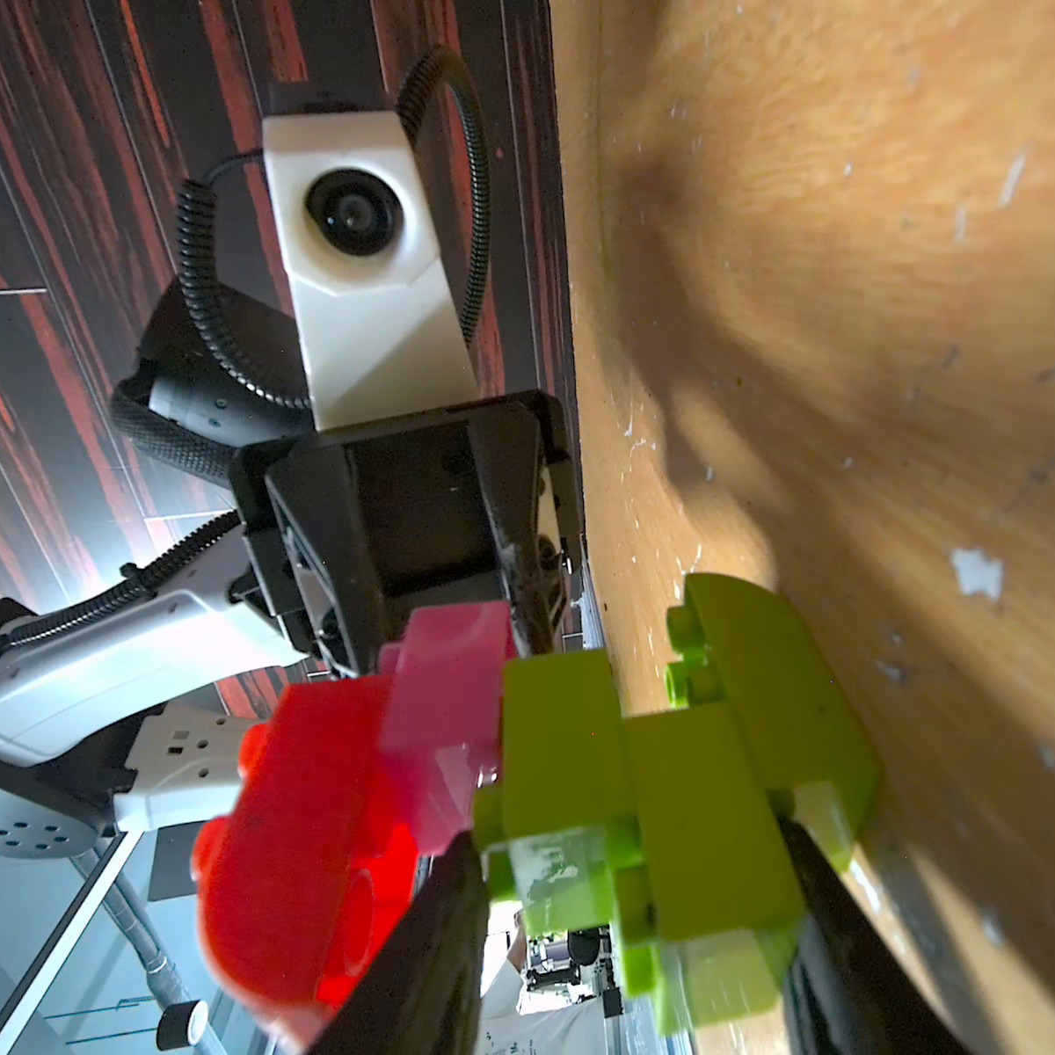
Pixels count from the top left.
Let's figure out how wide the lime green lego brick at pixel (718,866) is. [cm]

1.8 cm

